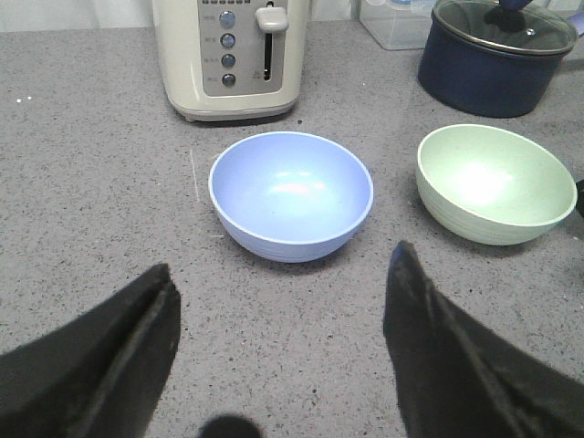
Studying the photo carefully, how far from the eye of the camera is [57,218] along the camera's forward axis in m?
0.39

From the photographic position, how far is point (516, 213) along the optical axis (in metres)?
0.42

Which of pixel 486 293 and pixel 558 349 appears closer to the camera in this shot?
pixel 558 349

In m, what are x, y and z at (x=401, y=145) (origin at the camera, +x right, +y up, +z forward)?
(0.120, 0.059, 0.498)

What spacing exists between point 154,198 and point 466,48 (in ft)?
1.25

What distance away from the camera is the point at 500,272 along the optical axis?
37.8 cm

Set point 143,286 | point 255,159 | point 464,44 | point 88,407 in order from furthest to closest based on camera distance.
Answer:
point 464,44
point 255,159
point 143,286
point 88,407

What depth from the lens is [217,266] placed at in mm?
363

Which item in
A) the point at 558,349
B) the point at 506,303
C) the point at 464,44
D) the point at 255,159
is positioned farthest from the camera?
the point at 464,44

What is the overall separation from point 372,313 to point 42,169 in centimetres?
33.3

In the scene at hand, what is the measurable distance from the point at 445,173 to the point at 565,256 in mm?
127

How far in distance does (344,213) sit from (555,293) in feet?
0.59

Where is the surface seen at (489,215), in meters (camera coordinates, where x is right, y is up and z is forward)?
(0.183, -0.016, 0.420)

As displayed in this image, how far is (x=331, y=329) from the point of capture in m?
0.33

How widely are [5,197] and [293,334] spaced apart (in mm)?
284

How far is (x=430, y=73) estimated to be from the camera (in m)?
0.57

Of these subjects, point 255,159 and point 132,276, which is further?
point 255,159

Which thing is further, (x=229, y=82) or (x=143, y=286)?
(x=229, y=82)

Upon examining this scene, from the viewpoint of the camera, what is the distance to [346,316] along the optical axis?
338 mm

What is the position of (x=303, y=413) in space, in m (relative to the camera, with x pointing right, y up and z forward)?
(0.007, -0.136, 0.285)

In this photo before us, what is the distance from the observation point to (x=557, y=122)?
21.61 inches

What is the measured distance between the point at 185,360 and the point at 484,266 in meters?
0.25

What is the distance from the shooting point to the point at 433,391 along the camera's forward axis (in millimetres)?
88
